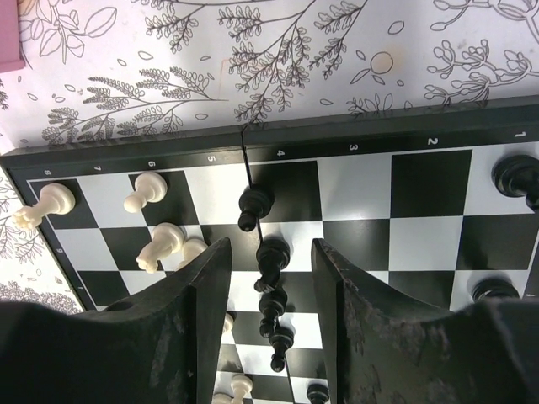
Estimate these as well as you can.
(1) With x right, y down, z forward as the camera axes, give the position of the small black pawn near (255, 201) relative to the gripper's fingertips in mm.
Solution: (-6, -21, 4)
